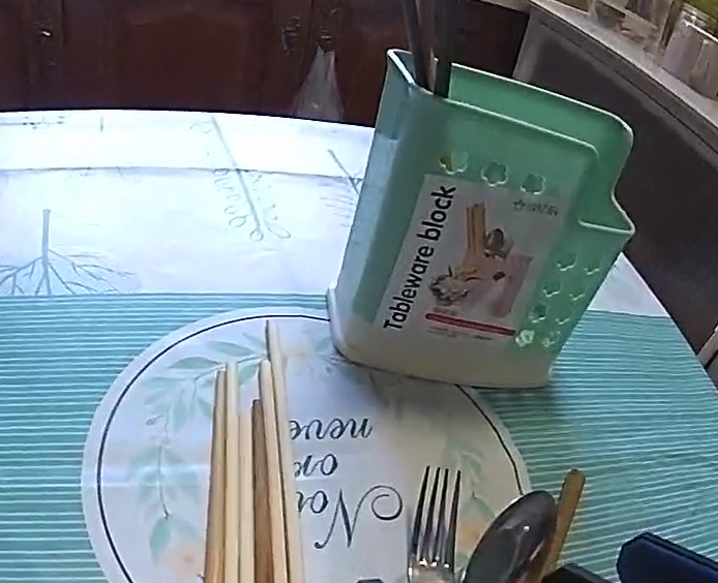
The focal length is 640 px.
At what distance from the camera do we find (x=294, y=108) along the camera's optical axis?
115.6cm

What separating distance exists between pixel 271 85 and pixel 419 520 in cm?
95.6

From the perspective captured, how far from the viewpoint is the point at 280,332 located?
14.40 inches

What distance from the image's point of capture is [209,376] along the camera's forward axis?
324 mm

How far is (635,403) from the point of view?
1.406 feet

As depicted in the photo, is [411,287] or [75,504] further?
[411,287]

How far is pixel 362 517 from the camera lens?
0.289m

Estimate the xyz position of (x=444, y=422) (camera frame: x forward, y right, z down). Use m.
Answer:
(0.351, 0.049, 0.070)

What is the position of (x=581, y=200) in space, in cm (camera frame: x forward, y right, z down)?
(30.8, 11.4, -4.8)

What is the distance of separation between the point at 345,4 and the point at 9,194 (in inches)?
33.25

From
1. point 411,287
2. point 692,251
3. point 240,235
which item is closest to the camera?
point 411,287

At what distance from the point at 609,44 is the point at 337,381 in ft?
3.262

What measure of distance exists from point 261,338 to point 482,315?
12.5 cm

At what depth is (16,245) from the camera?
1.182 feet

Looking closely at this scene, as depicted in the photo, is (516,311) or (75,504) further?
(516,311)

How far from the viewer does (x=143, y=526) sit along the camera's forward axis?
0.249 metres

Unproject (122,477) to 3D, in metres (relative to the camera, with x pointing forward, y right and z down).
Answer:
(0.264, -0.105, 0.083)

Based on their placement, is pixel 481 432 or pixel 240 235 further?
pixel 240 235

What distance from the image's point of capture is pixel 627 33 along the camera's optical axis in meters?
1.251

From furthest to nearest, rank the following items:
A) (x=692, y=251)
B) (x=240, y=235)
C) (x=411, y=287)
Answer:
1. (x=692, y=251)
2. (x=240, y=235)
3. (x=411, y=287)

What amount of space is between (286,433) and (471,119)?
0.173 meters

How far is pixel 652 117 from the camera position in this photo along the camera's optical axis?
96.3 cm

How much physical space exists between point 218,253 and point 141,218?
0.061 metres
